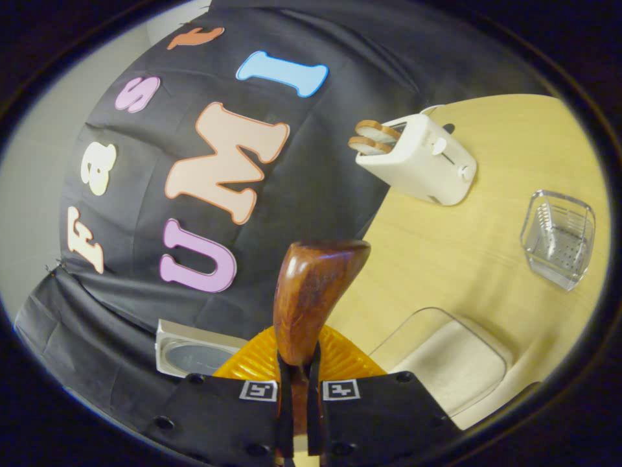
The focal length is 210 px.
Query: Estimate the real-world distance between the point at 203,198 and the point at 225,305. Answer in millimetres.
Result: 429 mm
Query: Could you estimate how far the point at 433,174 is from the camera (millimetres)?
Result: 282 mm
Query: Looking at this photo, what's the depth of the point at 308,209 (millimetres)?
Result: 639 mm
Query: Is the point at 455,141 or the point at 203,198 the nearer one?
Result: the point at 455,141
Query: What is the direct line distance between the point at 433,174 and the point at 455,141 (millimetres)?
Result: 93 mm
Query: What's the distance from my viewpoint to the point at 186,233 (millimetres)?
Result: 580 mm
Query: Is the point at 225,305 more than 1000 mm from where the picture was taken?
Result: no
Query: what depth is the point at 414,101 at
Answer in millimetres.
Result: 541 mm
